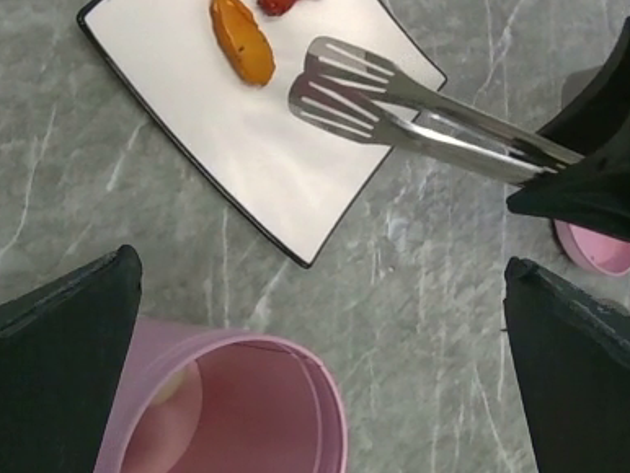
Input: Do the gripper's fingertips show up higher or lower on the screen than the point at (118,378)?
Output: Higher.
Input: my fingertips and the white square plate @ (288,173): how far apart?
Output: 30.0 cm.
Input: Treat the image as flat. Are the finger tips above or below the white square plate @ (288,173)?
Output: Below.
